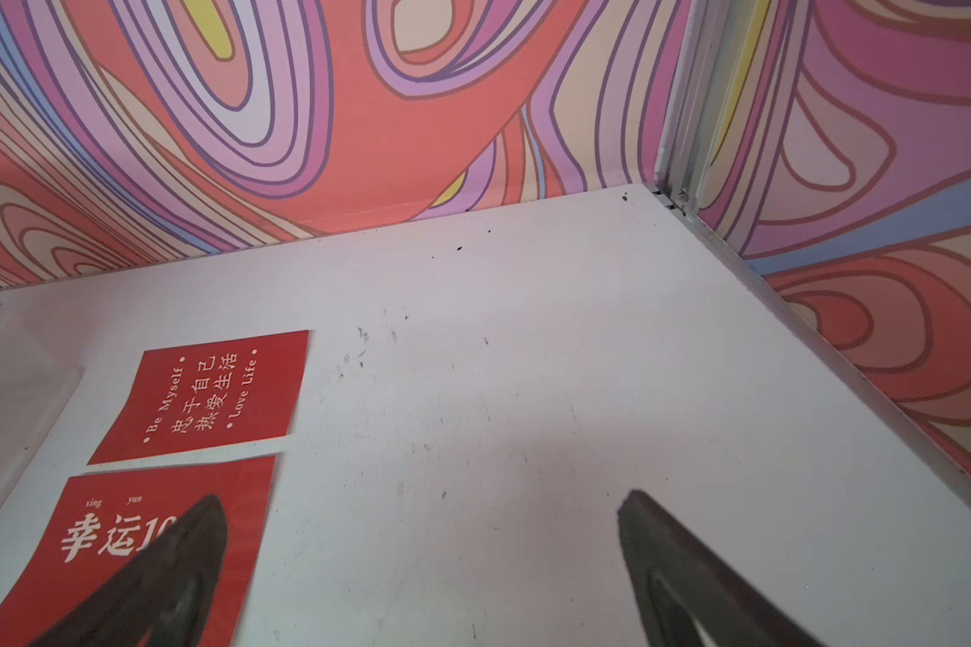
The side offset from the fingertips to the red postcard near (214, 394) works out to 0.169 meters to the left.
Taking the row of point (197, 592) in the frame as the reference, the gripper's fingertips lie above it.
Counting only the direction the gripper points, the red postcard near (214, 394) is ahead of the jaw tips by 0.186 meters.
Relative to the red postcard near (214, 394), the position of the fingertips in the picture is lower.
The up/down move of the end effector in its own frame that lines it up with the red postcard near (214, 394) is 0.127 meters down.
